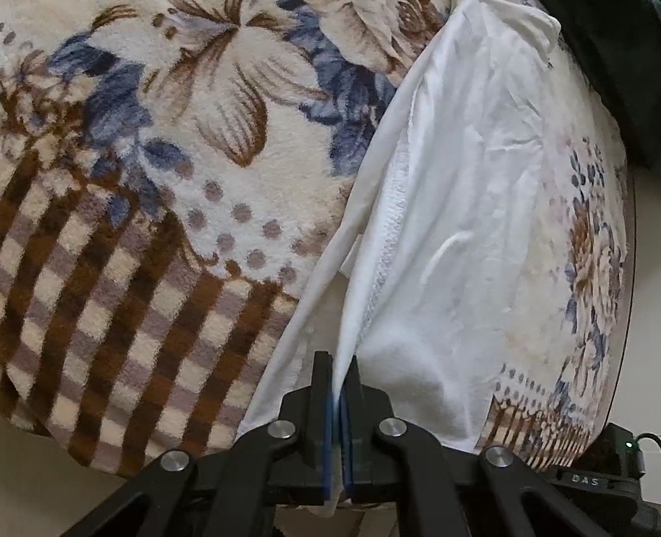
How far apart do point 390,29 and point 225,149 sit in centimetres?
20.6

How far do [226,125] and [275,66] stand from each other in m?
0.065

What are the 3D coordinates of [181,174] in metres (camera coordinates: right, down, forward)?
(-0.095, -0.060, 0.198)

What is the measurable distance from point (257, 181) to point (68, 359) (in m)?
0.175

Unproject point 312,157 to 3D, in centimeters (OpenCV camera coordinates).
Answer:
(-1.4, -8.2, 24.3)

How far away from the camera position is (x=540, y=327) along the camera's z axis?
0.388m

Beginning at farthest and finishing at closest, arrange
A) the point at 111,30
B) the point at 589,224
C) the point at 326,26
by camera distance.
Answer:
the point at 589,224 → the point at 326,26 → the point at 111,30

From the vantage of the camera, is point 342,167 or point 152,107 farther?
point 342,167

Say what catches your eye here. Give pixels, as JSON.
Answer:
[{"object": "green light", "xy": [629, 445]}, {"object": "white garment", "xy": [467, 204]}, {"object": "dark teal cloth", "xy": [624, 36]}]

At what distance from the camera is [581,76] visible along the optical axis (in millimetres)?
535

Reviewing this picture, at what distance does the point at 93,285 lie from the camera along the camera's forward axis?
0.565ft

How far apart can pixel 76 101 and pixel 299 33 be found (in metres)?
0.180

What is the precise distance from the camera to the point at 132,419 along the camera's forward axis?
0.180m

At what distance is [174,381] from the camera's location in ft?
0.644

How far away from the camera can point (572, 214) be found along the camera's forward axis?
0.443m

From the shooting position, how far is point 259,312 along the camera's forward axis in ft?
0.736

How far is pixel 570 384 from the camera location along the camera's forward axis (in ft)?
1.479

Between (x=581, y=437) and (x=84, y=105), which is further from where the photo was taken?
(x=581, y=437)
